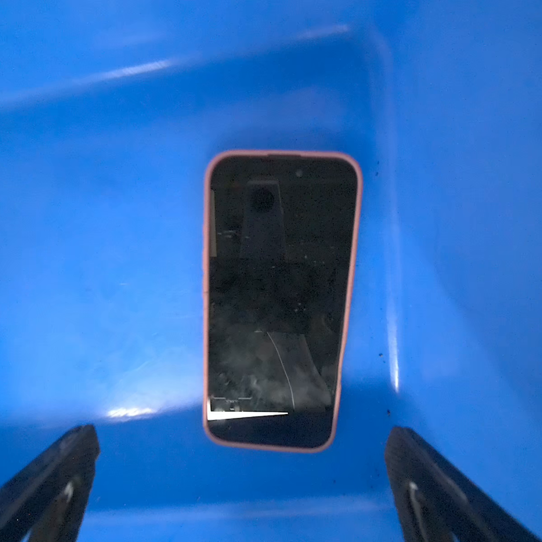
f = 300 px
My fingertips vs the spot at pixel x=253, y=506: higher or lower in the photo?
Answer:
higher
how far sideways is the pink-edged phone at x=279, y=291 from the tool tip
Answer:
right 1.7 centimetres
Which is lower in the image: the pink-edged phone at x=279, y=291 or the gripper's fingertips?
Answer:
the gripper's fingertips
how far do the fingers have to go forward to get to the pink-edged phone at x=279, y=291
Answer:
7.3 centimetres
